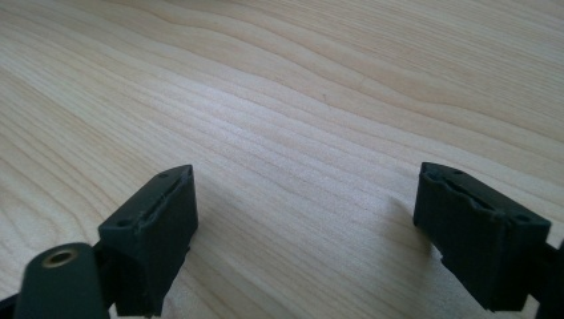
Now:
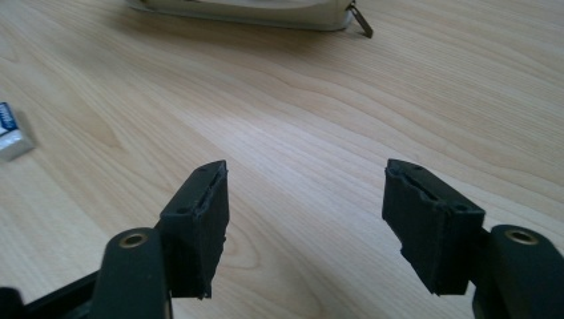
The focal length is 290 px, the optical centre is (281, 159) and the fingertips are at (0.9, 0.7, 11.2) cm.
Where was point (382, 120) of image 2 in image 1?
[283, 56]
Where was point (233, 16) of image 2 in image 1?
out of view
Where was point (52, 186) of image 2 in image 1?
out of view
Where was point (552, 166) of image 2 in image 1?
[488, 98]
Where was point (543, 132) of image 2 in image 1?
[477, 59]
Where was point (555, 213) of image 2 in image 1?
[490, 152]
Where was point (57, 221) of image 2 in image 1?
out of view
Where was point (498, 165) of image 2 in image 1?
[423, 100]
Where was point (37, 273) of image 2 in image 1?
out of view
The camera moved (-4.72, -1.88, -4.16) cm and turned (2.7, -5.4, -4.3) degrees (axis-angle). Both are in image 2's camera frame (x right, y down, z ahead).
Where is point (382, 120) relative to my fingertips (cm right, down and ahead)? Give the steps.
Match in image 1: (283, 56)
Lens distortion: small
With the camera's turn undone = (283, 56) rotated by (-2.7, 5.4, 4.3) degrees = (317, 72)
Parallax in x = 317 - 382 = -65 px
Pixels from centre = 317 - 281 = 36 px
Depth = (focal length * move right - pixels from centre * move ahead) / parallax = (290 * (-4.72) - 36 * (-4.16)) / (-65) = (-1368.8 - (-149.76)) / (-65) = -1219.04 / (-65) = 18.8 cm
Right of the camera = (x - centre x) * depth / focal length = (382 - 281) * 18.8 / 290 = 6.5 cm
Down from the camera = (y - centre y) * depth / focal length = (120 - 159) * 18.8 / 290 = -2.5 cm
From the fingertips = (right, down, depth) - fingertips = (6.5, -2.5, 18.8) - (0.9, 0.7, 11.2) = (5.6, -3.2, 7.6) cm
If I closed now, would that point be between the fingertips? no
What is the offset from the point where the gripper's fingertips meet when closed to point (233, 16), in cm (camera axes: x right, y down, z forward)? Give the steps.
Match in image 1: out of view, so can't triangulate
Estimated depth ~ 24.6 cm
Right of the camera = (x - centre x) * depth / focal length = (233 - 281) * 24.6 / 290 = -4.1 cm
Down from the camera = (y - centre y) * depth / focal length = (16 - 159) * 24.6 / 290 = -12.1 cm
From the fingertips = (right, down, depth) - fingertips = (-4.1, -12.1, 24.6) - (0.9, 0.7, 11.2) = (-5.0, -12.8, 13.4) cm
If I closed now, would that point be between the fingertips? no
